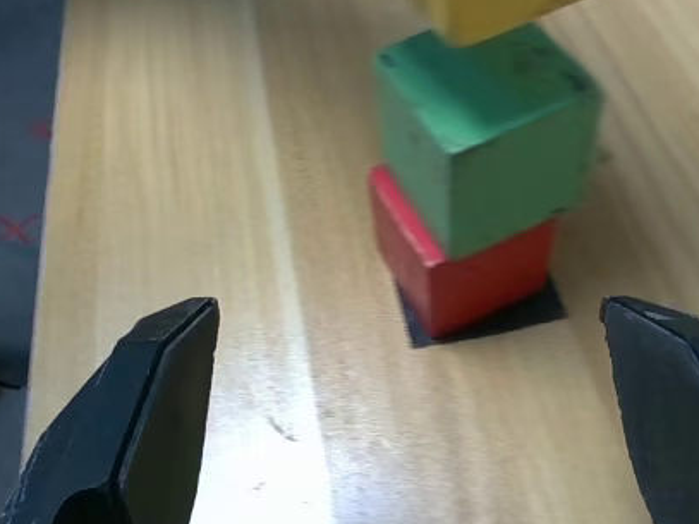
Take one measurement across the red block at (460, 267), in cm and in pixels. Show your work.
Real size ≈ 5.1 cm
Edges: (377, 241), (535, 291)
Size in pixels = √((535 - 377)² + (291 - 241)²) = 166 px
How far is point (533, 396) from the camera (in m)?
0.192
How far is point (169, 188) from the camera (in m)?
0.253
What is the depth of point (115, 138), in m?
0.272
